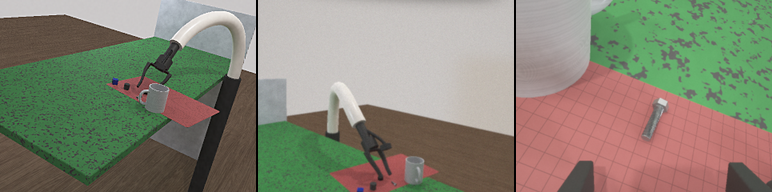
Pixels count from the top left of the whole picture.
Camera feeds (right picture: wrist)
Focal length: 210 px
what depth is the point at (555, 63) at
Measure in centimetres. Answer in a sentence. The point at (555, 63) appears at a camera distance of 11.1 cm.
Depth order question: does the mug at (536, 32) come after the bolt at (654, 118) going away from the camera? Nope.
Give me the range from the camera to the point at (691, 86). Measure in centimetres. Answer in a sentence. Relative to the camera, the point at (691, 86) sits at a depth of 16.0 cm.
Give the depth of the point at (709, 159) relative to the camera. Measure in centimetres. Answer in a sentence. The range from the camera to the point at (709, 159) is 12.8 cm.
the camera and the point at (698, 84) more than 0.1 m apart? Yep.
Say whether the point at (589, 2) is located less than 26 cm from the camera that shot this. Yep.
